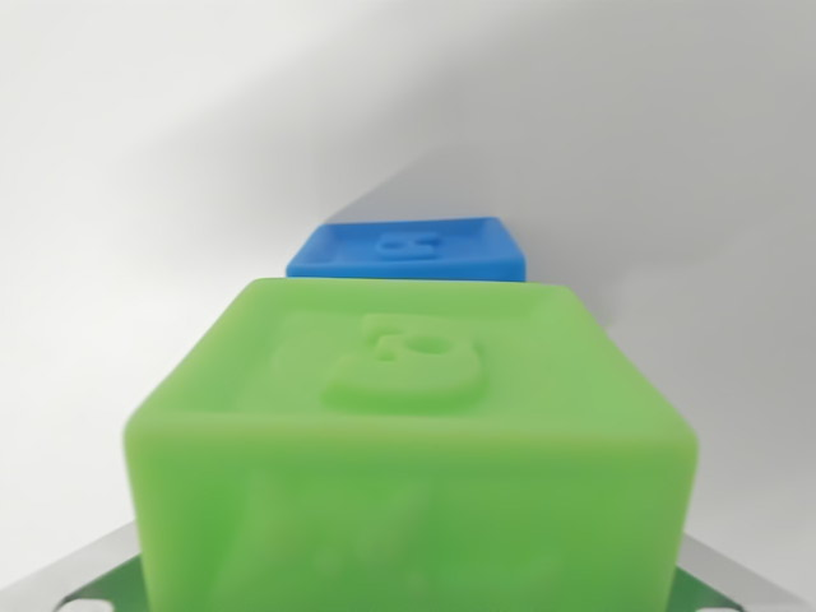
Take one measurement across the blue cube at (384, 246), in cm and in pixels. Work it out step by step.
True span ≈ 5.5 cm
Endpoints: (304, 245), (519, 249)
Span in pixels = √((519 - 304)² + (249 - 245)²) = 215 px
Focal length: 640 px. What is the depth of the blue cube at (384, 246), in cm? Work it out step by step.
Distance = focal length × true span / span in pixels = 640 × 5.5 / 215 = 16.4 cm
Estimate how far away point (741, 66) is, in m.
0.178
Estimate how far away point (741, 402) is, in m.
0.205
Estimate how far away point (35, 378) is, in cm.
20.5
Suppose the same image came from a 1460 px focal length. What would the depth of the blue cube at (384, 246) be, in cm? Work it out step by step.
Distance = focal length × true span / span in pixels = 1460 × 5.5 / 215 = 37.3 cm
